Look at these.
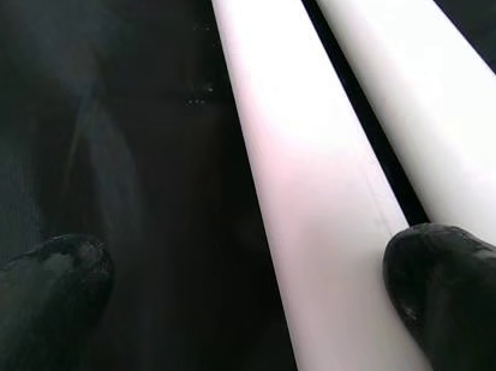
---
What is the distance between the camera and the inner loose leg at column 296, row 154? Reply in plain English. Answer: It's about 12.4 cm away.
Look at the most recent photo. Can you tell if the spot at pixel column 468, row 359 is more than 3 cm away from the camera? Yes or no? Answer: Yes.
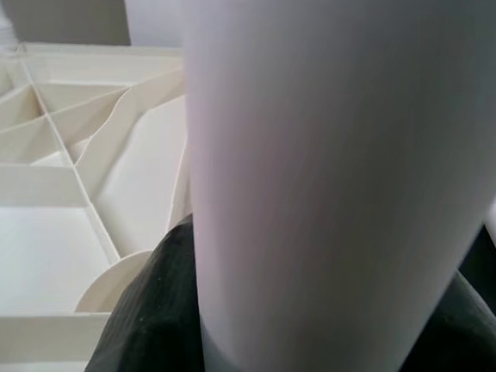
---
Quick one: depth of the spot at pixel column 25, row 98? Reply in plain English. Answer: Estimated at 35.1 cm.
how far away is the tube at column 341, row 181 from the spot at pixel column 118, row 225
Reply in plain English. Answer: About 18.8 cm apart.
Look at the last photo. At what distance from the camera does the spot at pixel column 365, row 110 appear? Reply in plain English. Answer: Looks like 4.2 cm.
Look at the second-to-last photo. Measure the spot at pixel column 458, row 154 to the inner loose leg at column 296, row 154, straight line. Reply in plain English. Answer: Approximately 4.0 cm.
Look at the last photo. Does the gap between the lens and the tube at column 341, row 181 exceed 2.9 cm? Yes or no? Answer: Yes.
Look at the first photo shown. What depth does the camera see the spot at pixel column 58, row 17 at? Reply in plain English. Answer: Somewhere near 19.4 cm.
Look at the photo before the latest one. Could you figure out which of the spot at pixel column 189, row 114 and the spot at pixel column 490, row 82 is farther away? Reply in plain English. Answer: The spot at pixel column 189, row 114 is further.
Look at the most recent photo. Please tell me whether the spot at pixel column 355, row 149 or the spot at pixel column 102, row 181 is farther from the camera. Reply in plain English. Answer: The spot at pixel column 102, row 181 is further away.
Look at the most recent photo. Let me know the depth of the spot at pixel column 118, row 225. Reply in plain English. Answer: It's 21.0 cm away.
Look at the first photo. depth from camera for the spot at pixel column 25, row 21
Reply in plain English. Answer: 19.2 cm, roughly.
